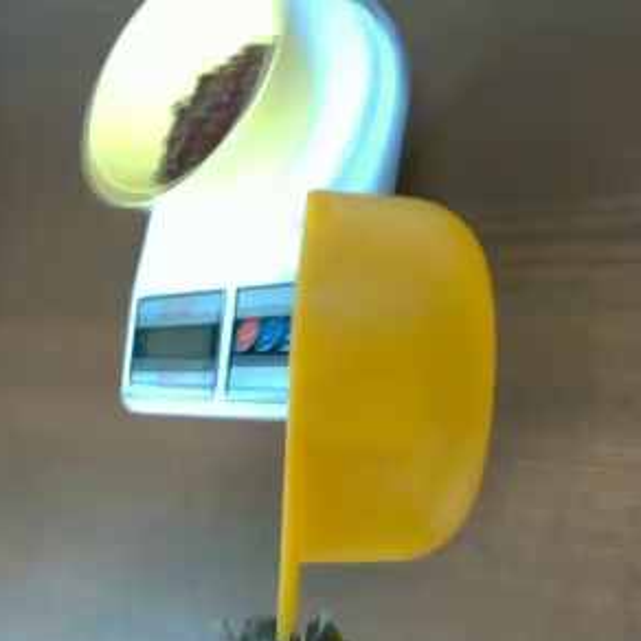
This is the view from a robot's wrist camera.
Q: Which side of the frame should the arm head for if it wants to avoid the white scale @ (216, 271): right or left?
A: right
Q: Want the white scale @ (216, 271) closer to the image centre? Push it from which side, right or left?
A: left
